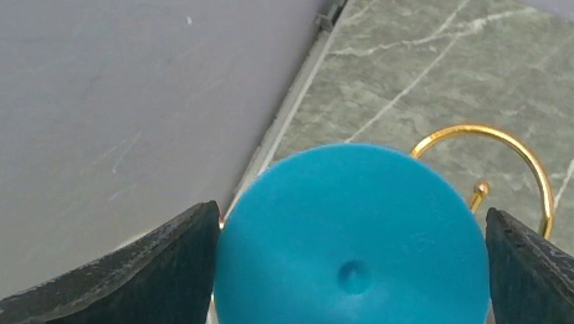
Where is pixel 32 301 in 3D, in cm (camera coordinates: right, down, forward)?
(-3.9, 2.2, 9.1)

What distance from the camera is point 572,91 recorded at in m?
0.509

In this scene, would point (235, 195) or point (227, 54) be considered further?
point (235, 195)

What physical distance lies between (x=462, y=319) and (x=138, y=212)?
0.345 meters

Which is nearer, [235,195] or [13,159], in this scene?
[13,159]

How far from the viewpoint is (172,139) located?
440mm

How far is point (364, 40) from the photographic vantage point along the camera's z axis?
572 mm

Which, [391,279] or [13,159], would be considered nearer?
[391,279]

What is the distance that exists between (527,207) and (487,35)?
188 millimetres

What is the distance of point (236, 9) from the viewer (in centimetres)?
44.3

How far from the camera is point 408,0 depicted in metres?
0.572

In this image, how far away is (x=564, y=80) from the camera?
0.514 metres

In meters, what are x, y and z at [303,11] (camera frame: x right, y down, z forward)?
(0.019, -0.159, 0.571)

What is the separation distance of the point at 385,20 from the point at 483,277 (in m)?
0.477

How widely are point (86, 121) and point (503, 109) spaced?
0.384 m

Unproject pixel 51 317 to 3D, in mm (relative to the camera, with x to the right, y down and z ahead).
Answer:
(-31, 21, 79)

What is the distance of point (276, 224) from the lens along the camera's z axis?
146 millimetres

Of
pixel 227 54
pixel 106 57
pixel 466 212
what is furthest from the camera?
pixel 227 54

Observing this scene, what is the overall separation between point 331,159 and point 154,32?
9.91 inches

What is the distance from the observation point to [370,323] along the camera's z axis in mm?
138

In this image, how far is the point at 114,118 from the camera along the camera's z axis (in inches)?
14.39

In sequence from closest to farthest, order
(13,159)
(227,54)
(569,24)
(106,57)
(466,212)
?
(466,212) → (13,159) → (106,57) → (227,54) → (569,24)

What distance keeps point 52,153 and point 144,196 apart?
11.6 centimetres
